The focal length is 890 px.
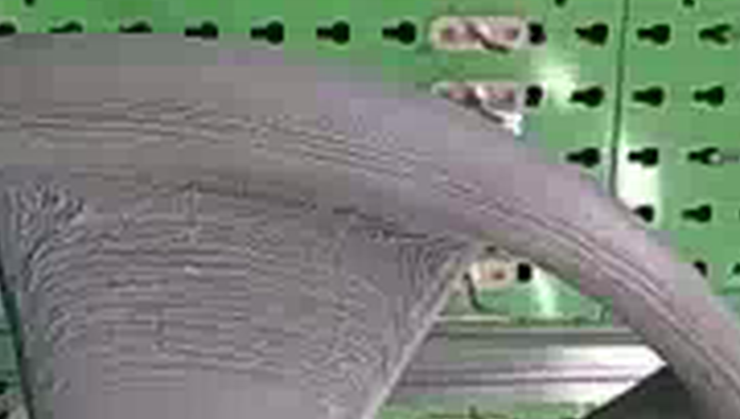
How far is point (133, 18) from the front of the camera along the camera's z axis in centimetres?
65.8

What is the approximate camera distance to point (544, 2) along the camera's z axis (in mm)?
662

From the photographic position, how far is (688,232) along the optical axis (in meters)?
0.73

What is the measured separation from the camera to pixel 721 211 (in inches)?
28.57

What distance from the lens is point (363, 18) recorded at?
26.10 inches

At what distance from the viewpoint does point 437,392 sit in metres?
0.33
